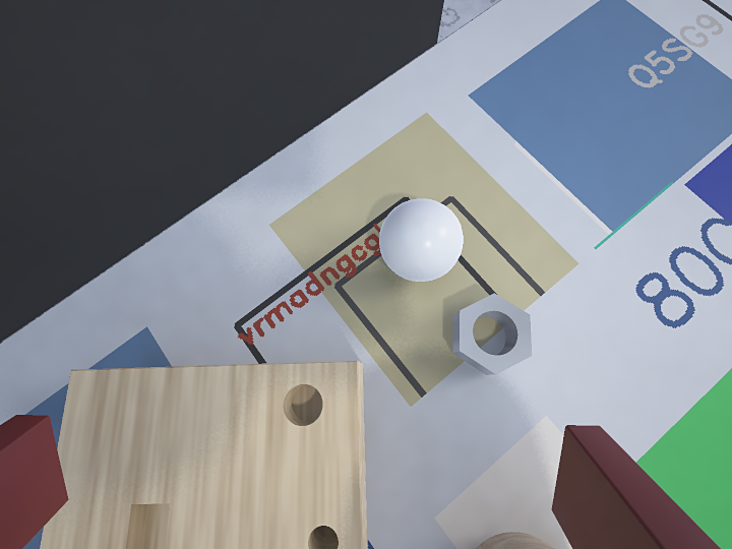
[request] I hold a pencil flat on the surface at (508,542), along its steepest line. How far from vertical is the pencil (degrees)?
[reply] 7
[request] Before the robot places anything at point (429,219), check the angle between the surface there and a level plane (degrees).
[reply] 10
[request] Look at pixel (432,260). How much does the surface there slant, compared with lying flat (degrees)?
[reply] 49
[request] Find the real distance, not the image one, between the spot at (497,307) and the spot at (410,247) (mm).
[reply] 51
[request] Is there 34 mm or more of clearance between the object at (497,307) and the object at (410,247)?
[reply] No.
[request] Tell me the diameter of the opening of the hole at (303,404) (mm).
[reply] 15
